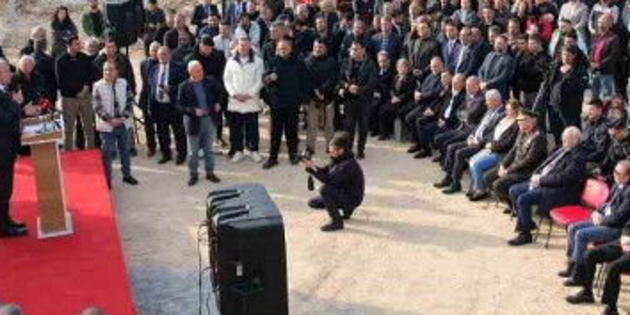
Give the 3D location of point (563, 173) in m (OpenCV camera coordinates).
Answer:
(2.21, 0.15, 8.78)

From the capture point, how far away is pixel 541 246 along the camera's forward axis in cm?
905

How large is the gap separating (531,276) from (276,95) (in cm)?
404

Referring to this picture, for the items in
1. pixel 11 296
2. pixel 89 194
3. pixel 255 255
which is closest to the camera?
pixel 255 255

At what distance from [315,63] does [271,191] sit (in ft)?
5.92

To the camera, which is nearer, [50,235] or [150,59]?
[50,235]

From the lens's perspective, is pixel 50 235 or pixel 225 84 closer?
pixel 50 235

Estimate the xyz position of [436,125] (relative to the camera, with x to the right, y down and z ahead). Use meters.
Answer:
(1.41, -0.37, 11.48)

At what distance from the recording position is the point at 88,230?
29.9 ft

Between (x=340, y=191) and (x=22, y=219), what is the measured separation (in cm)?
290

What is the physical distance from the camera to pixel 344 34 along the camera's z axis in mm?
12965

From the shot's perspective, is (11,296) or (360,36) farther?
(360,36)

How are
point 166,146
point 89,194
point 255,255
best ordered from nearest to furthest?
point 255,255 → point 89,194 → point 166,146

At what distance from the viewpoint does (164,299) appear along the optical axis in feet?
27.9

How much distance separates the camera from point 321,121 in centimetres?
1262

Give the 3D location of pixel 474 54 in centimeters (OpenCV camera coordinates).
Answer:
(192, -124, 1189)

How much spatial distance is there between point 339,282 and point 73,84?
438 cm

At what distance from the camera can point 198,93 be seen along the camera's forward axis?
10.8 metres

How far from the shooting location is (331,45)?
1306cm

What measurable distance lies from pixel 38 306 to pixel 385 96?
18.6 ft

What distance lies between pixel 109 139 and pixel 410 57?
12.9 ft

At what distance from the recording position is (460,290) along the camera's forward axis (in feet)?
27.3

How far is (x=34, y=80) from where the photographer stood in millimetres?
11641
